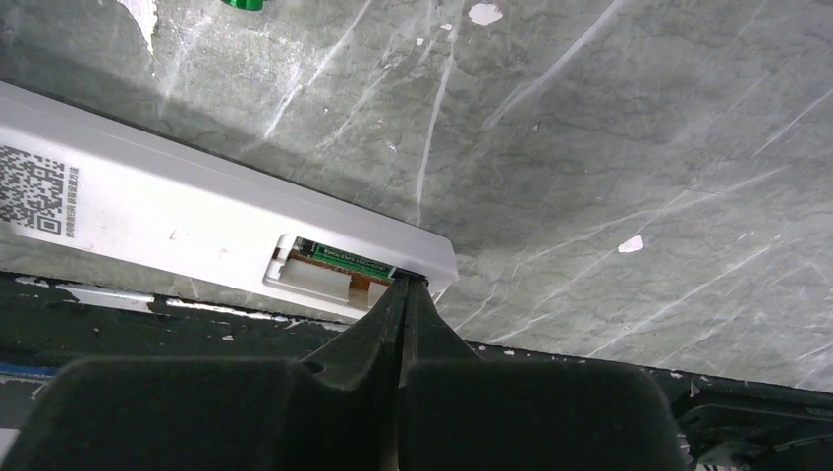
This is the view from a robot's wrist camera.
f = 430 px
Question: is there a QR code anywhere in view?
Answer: Yes, there's one printed on the long white casing.

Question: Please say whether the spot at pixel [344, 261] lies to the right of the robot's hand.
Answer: No.

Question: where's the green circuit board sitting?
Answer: It's inside the cutout near the end of the long white casing.

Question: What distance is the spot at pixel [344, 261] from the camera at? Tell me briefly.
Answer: The depth at the spot at pixel [344, 261] is 14.2 cm.

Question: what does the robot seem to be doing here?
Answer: Working at the white casing's opening

